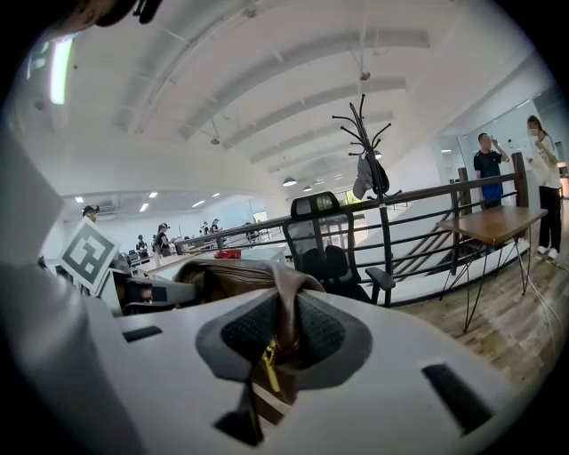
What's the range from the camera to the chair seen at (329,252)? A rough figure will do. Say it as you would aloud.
Thirty-five inches.
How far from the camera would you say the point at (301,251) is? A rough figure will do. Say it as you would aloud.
Thirty-seven inches.
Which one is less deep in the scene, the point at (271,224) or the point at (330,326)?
The point at (330,326).
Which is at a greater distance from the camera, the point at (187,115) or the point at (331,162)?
The point at (331,162).
